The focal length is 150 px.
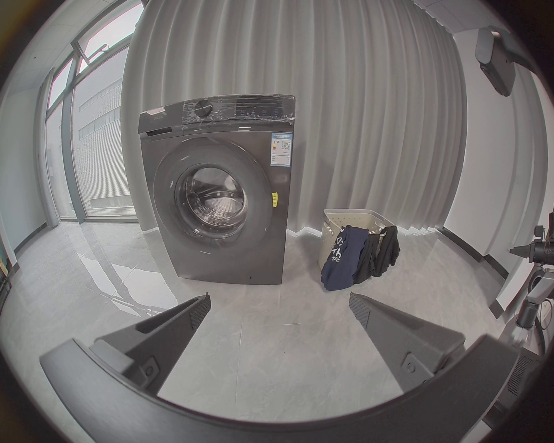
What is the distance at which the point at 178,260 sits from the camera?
678 millimetres

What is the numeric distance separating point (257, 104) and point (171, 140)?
1.069ft

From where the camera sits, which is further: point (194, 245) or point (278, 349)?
point (194, 245)

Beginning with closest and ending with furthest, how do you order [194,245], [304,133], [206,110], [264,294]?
[206,110]
[194,245]
[264,294]
[304,133]

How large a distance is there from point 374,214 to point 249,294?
2.883 feet

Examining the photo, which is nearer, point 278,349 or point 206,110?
point 206,110

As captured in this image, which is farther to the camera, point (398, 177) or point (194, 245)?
point (398, 177)

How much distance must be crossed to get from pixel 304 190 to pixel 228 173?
0.715m

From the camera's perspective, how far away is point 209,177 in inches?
20.11

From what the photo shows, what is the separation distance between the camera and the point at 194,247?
0.636 meters

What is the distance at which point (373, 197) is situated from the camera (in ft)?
3.815

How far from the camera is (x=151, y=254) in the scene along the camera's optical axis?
0.899 m

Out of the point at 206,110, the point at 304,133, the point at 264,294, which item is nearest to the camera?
the point at 206,110

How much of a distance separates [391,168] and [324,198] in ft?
2.174

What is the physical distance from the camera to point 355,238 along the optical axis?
605mm

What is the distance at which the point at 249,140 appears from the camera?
449mm

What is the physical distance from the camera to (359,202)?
1193 millimetres

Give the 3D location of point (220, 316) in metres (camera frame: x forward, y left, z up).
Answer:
(0.588, 0.258, -0.433)

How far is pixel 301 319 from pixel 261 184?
0.602m

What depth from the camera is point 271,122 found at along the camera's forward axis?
1.384 feet

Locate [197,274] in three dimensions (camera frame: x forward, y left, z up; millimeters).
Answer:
(721, 424, -286)

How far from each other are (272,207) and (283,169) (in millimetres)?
148

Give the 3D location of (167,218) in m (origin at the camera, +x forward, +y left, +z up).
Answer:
(0.536, 0.449, 0.012)
